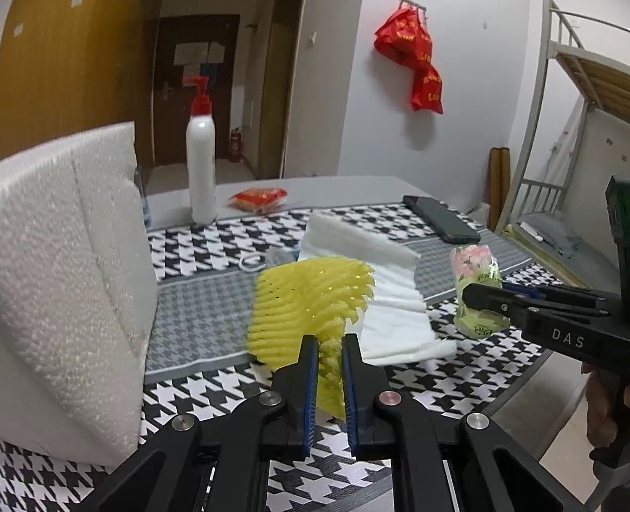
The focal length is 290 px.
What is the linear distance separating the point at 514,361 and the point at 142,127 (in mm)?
3260

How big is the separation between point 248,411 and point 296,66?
85.47 inches

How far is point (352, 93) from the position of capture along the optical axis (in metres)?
1.234

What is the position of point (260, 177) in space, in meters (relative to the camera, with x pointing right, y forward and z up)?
(-0.571, 2.869, 0.820)

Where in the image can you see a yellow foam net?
[308, 304]

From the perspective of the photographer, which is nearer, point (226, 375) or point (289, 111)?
point (226, 375)

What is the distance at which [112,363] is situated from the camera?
0.394ft

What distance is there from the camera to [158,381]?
17.0 cm

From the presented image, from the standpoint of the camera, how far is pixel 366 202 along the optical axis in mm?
494

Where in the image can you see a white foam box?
[48, 280]

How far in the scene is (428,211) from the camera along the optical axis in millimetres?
467

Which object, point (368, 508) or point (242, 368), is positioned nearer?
point (368, 508)

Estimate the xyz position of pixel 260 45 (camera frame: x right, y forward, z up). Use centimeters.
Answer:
(-61.6, 242.0, 227.2)

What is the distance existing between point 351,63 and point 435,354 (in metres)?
1.415

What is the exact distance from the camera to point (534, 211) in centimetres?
142.1

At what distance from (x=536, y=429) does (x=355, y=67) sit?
1465mm

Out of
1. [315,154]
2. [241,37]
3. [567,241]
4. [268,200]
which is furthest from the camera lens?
[241,37]

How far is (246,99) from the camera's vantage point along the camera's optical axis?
3.136 metres

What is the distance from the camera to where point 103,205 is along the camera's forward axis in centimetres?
12.7
